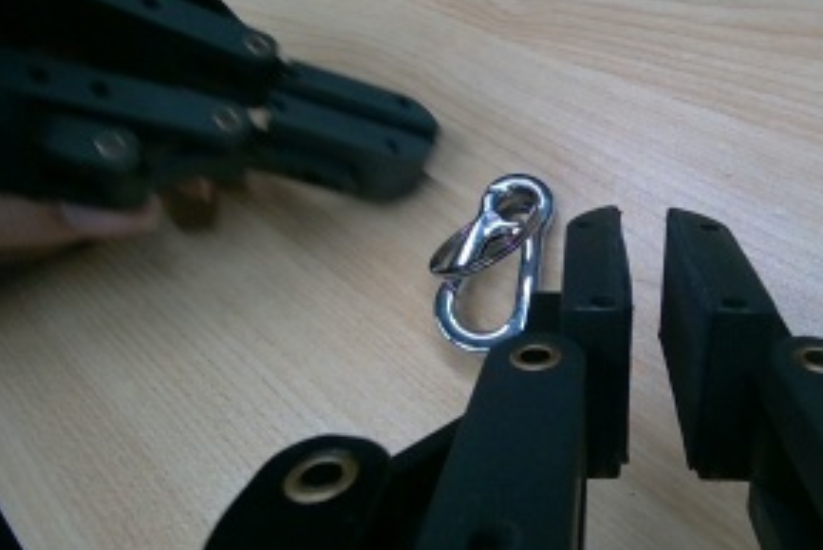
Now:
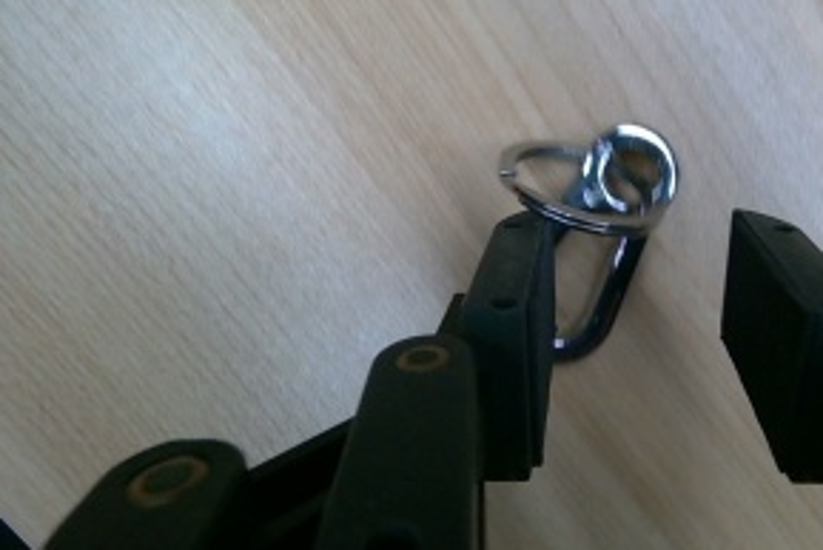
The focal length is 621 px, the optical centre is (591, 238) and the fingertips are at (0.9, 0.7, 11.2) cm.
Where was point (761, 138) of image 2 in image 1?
[615, 158]
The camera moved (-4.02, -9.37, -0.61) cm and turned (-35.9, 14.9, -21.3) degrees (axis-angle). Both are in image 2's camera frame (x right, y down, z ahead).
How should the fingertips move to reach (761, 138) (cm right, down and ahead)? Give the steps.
Match in image 1: (615, 158)
Lens distortion: small
Without the rotation = (615, 158) rotated by (35.9, -14.9, 21.3) degrees = (560, -358)
Shift in y = -358 - 138 = -496 px
Pixels from centre = -358 - 238 = -596 px
Depth = (focal length * move down - pixels from centre * move ahead) / shift = (621 * (-9.37) - (-596) * (-0.61)) / (-496) = (-5818.77 - 363.56) / (-496) = -6182.33 / (-496) = 12.5 cm
Right of the camera = (x - centre x) * depth / focal length = (761 - 591) * 12.5 / 621 = 3.4 cm
Down from the camera = (y - centre y) * depth / focal length = (138 - 238) * 12.5 / 621 = -2.0 cm
From the fingertips = (right, down, depth) - fingertips = (3.4, -2.0, 12.5) - (0.9, 0.7, 11.2) = (2.5, -2.7, 1.3) cm
If I closed now, would that point be between the fingertips? no
